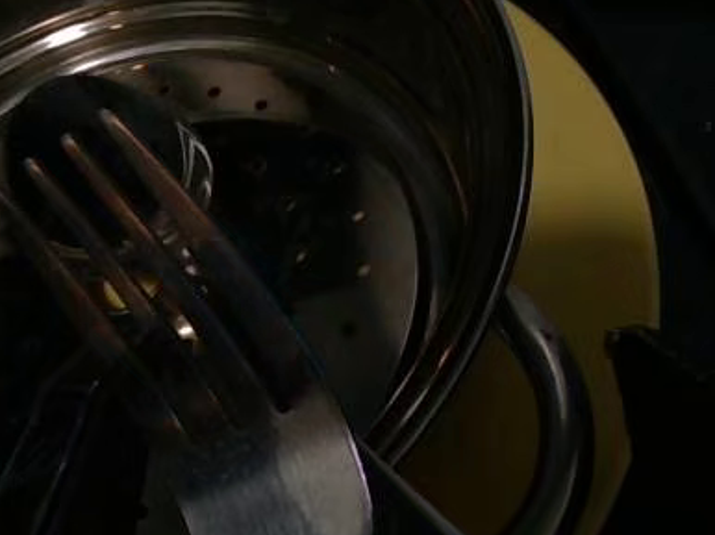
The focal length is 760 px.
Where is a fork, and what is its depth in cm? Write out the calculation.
Location: (254, 435)
Endpoints: (160, 452), (310, 365)
Size in pixels = sqrt((310 - 160)**2 + (452 - 365)**2) = 173 px
Actual size ~ 2.0 cm
Distance from the camera = focal length * actual size / size in pixels = 760 * 2.0 / 173 = 8.8 cm
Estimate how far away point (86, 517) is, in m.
0.076
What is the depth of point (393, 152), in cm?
16.9
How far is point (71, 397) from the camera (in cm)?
8.7
